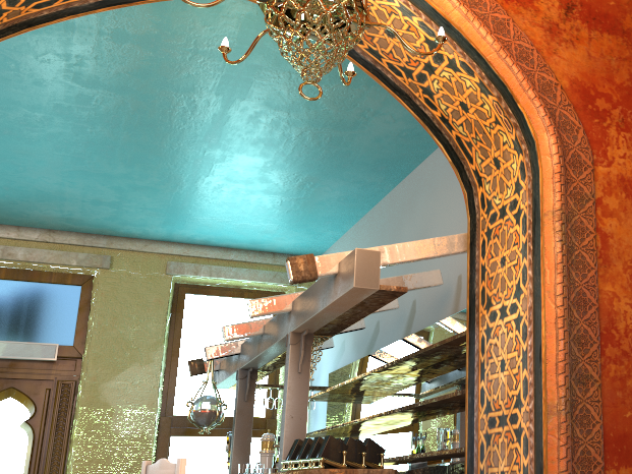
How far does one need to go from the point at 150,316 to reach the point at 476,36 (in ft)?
26.0

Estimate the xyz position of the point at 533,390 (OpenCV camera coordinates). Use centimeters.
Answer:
(128, 90, 494)

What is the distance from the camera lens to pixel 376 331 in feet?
32.4

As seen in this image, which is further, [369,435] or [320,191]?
[320,191]

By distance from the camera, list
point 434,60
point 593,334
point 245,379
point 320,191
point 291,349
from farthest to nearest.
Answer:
point 320,191 → point 245,379 → point 291,349 → point 434,60 → point 593,334

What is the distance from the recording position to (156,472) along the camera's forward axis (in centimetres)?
621

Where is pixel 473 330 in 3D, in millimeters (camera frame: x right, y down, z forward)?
(1093, 643, 5877)

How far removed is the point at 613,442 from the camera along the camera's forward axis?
4789mm

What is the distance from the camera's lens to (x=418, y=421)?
8.08 meters

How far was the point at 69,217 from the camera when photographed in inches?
454

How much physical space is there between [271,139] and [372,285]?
3.51m

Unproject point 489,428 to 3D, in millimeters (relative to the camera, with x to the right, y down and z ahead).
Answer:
(1124, 1233, 5449)

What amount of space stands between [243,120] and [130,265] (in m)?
4.51

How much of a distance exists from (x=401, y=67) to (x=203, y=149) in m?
3.54

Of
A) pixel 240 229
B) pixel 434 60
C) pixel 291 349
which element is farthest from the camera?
pixel 240 229

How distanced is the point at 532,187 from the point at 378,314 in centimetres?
478

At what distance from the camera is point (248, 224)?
11.5 metres

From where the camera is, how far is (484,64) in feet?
17.6

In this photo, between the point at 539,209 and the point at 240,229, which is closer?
the point at 539,209

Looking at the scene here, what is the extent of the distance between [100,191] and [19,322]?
96.1 inches

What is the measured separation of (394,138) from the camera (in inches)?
337

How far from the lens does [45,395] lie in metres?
11.8
